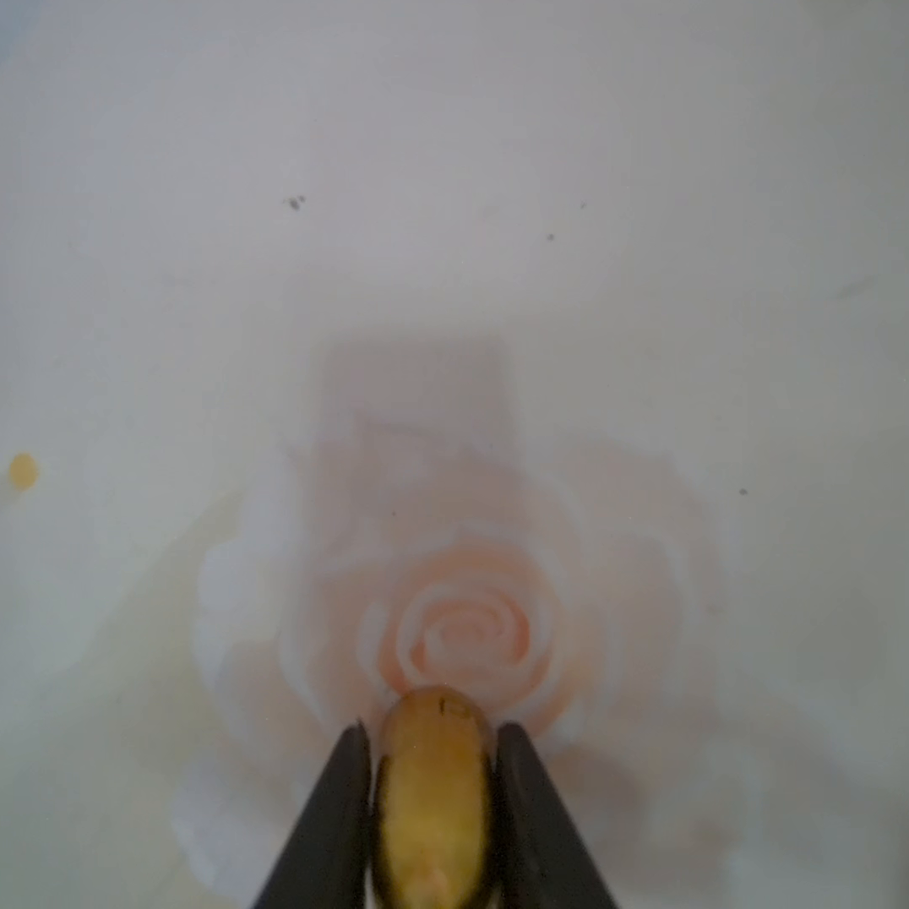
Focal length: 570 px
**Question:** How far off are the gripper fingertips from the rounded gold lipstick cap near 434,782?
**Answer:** 1.8 centimetres

